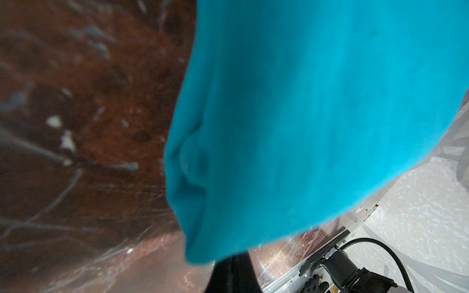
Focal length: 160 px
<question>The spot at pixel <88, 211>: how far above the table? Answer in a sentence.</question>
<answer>Its height is 0 millimetres.</answer>
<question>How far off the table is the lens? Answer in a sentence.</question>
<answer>It's 52 millimetres up.</answer>
